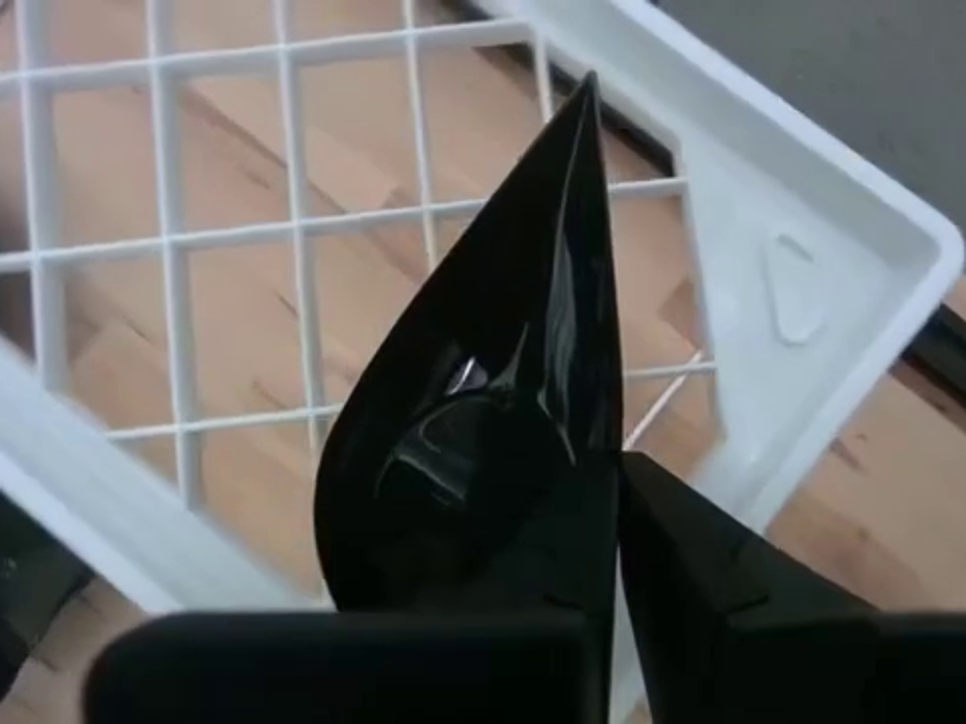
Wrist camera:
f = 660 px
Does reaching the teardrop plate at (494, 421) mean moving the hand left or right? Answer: The answer is left.
